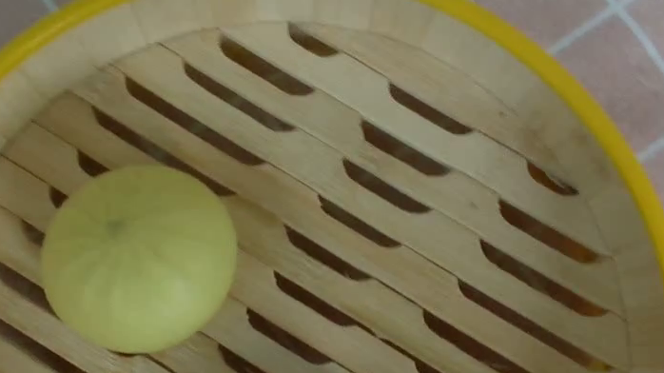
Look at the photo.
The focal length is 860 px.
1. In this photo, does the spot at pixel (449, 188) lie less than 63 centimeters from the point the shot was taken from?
yes
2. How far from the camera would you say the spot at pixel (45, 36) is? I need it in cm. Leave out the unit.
23.9
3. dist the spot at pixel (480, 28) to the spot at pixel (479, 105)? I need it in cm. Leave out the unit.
2.9
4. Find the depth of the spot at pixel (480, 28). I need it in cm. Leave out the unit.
24.6
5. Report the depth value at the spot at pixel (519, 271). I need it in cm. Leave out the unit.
27.0
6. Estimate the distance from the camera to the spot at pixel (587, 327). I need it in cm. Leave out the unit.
25.7
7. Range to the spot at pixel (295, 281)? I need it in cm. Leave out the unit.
26.4
